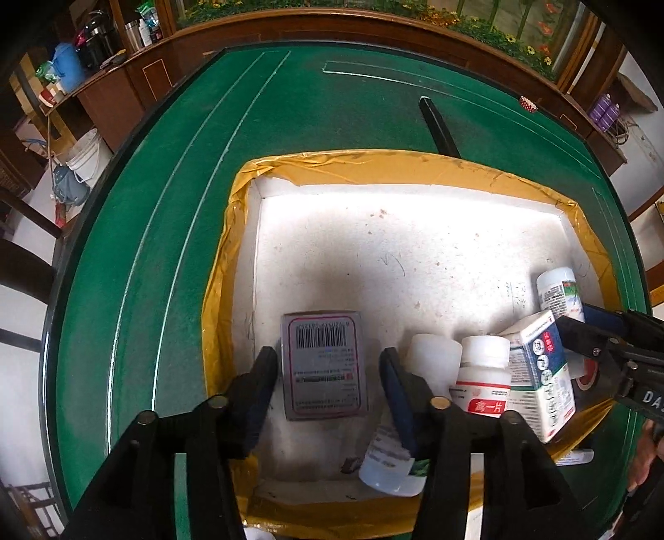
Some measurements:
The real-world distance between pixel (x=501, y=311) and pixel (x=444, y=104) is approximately 26 cm.
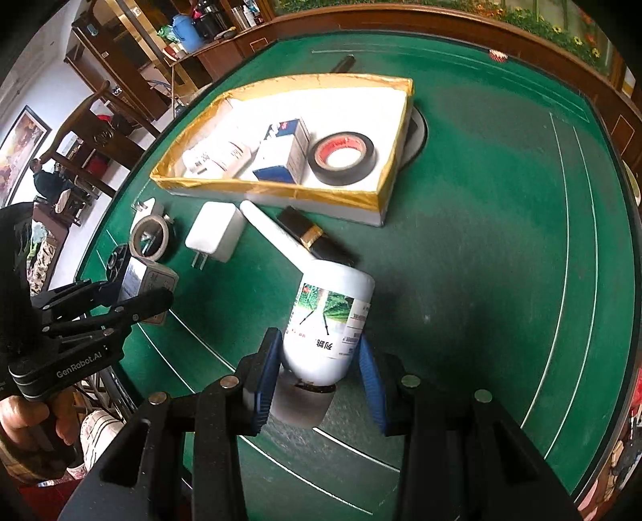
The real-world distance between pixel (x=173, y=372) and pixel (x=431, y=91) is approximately 44 cm.
